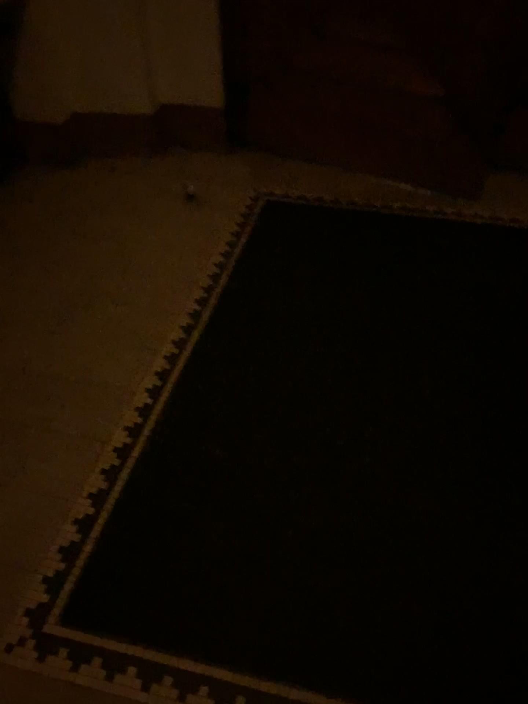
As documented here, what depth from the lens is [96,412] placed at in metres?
1.76

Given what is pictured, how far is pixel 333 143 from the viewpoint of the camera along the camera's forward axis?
9.31ft

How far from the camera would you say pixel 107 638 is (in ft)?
4.20

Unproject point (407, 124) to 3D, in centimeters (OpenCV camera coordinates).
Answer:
(65, -99, 260)

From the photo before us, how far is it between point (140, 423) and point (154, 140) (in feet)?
6.06

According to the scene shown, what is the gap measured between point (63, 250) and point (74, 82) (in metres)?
0.99

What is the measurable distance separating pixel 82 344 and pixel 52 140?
1.46 meters

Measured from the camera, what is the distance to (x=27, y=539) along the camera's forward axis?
146 centimetres

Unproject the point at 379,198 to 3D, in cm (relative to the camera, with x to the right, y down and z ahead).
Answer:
(54, -68, 269)

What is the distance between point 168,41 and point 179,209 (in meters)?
0.87

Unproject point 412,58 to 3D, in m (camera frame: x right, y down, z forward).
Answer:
(0.62, -1.19, 2.42)

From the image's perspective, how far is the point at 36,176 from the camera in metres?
2.87

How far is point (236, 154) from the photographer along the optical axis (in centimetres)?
303

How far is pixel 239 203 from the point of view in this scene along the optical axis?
2.67 m

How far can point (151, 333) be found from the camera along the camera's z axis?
2021 mm

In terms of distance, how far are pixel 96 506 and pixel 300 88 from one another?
84.8 inches

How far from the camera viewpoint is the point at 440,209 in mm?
2619
